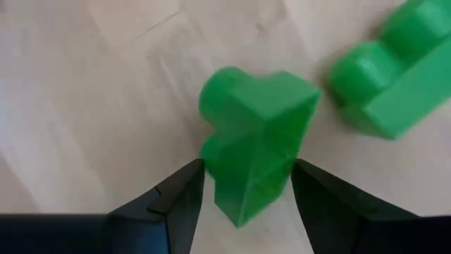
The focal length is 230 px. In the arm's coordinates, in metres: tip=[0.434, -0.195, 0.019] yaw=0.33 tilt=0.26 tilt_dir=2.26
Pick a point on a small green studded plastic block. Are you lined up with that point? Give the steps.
Small green studded plastic block: pixel (251, 144)
Going straight down, the gripper lands at: (249, 166)
Error right in the image: about 0.000 m
Error up in the image: about 0.017 m
Image right, in the arm's axes = (cos(yaw), sin(yaw)) = (cos(0.33), sin(0.33)) = (0.946, 0.324)
Image up, in the arm's axes = (-sin(yaw), cos(yaw)) = (-0.324, 0.946)
Move = error right * image right + error up * image up = 0.000 * (0.946, 0.324) + 0.017 * (-0.324, 0.946) = (-0.006, 0.016) m
Target = tip + move = (0.434, -0.195) + (-0.006, 0.016) = (0.428, -0.179) m
Distance to move = sqrt((-0.006)^2 + 0.016^2) = 0.017 m
Lined up (within 0.02 m)? 0.017 < 0.02, so yes
